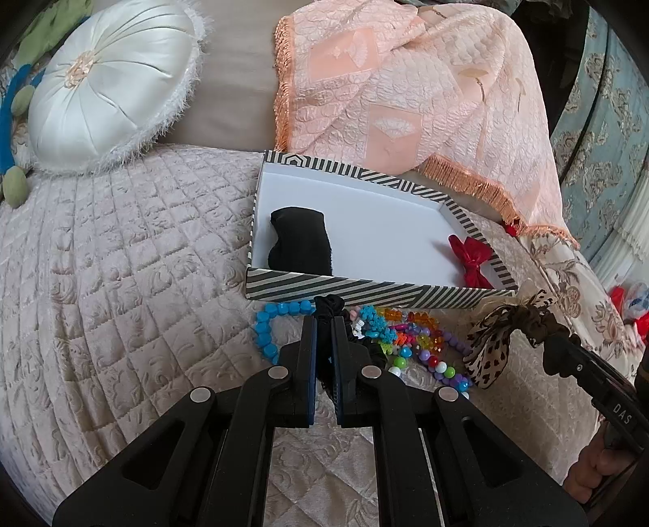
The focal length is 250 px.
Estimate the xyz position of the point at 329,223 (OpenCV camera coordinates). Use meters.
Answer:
(0.010, -0.050, 0.289)

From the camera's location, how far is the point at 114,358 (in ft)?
0.388

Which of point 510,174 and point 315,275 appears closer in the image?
point 315,275

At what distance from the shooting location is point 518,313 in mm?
158

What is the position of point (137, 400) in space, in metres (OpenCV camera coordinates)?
(-0.113, 0.083, 0.106)

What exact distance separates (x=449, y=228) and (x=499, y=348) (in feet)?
0.874

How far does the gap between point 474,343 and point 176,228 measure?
30.7cm

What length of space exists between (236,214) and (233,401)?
227 mm

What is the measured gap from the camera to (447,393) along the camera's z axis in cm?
6.6

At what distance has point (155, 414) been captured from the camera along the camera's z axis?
0.105m

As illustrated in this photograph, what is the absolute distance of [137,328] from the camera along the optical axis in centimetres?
14.2

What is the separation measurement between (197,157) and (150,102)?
13.1 centimetres

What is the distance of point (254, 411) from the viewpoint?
0.061 meters

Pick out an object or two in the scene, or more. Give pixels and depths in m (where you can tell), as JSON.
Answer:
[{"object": "peach fringed throw", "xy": [406, 93], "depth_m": 0.365}, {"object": "striped box", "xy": [377, 293], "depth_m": 0.199}, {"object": "black scrunchie", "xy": [329, 303], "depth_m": 0.138}, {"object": "blue bead bracelet", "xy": [268, 328]}, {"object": "round white satin cushion", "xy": [110, 89]}, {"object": "red bow", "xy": [473, 258], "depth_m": 0.293}]

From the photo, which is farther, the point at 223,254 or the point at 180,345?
the point at 223,254

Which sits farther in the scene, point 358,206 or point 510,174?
point 510,174

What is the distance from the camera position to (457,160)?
1.387ft

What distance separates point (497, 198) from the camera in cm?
47.9
